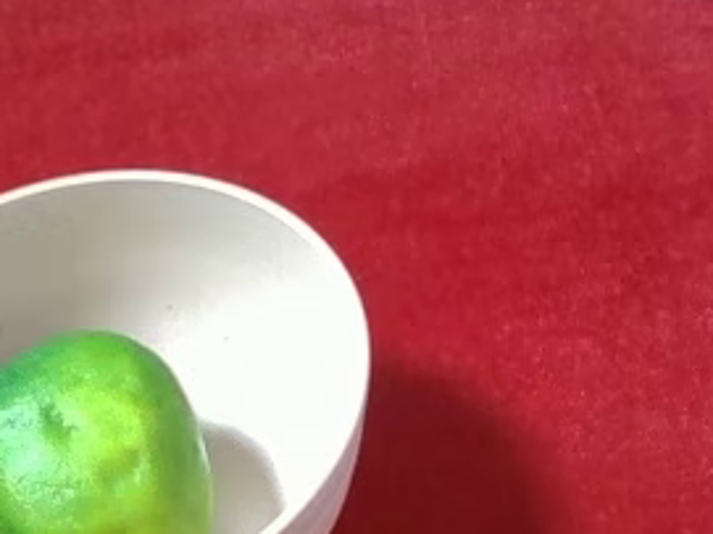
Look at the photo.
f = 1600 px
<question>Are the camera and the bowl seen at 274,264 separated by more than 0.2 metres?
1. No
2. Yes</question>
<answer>2</answer>
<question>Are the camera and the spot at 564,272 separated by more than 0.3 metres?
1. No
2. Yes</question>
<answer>2</answer>
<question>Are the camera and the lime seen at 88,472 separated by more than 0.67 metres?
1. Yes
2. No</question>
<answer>2</answer>
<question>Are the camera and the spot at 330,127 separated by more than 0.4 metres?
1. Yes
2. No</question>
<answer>1</answer>
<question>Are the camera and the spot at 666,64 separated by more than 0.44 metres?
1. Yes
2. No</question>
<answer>1</answer>
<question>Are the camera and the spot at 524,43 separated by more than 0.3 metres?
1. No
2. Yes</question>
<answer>2</answer>
